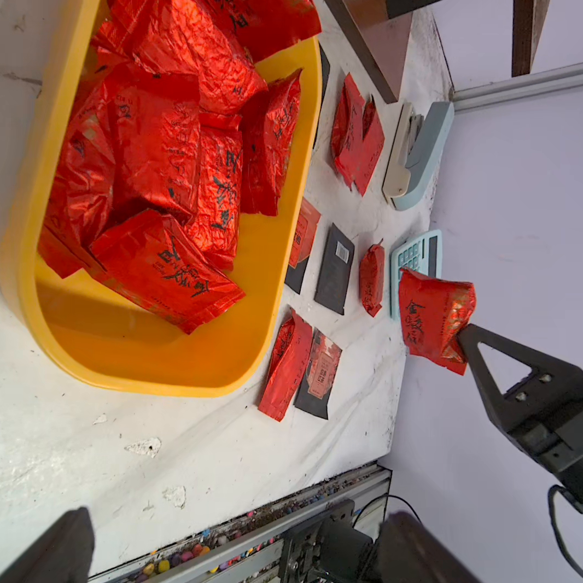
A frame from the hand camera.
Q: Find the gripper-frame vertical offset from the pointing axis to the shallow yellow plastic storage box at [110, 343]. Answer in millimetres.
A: You'd move 24 mm down.
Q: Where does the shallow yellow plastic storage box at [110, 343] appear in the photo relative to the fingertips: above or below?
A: In the photo, the shallow yellow plastic storage box at [110, 343] is above the fingertips.
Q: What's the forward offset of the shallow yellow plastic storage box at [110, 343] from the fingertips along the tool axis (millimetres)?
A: 134 mm from the fingertips.
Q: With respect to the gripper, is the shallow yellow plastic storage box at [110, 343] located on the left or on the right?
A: Left, judging by the image.
